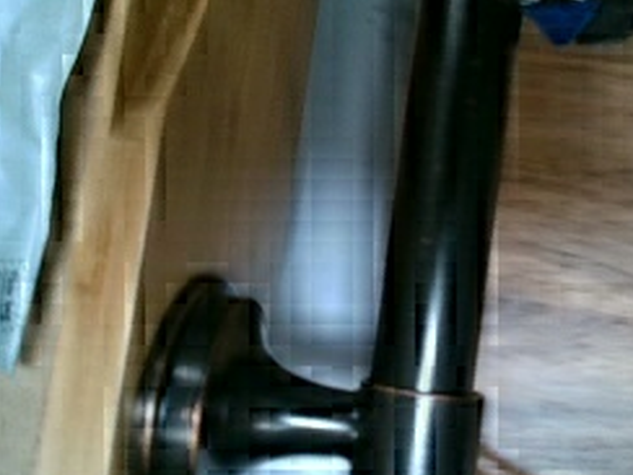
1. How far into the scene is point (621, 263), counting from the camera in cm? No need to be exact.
22 cm
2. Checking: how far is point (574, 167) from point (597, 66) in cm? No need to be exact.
3 cm
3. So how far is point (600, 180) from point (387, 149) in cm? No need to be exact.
6 cm
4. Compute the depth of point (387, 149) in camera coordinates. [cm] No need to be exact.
24 cm
